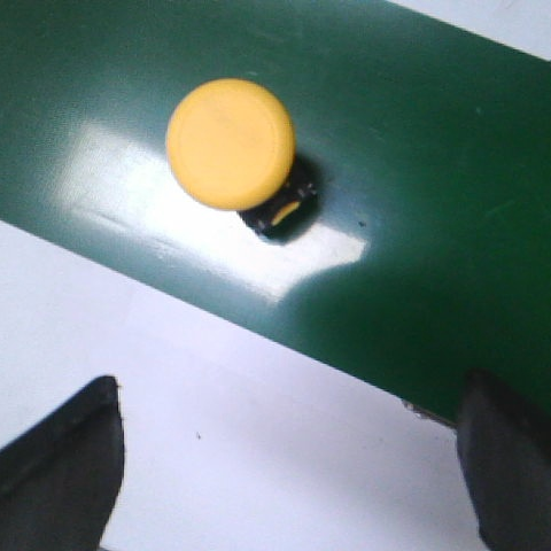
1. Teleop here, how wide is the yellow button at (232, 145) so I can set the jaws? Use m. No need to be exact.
0.04 m.
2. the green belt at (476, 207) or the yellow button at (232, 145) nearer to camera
The yellow button.
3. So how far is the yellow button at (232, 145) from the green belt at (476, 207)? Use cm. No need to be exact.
12 cm.
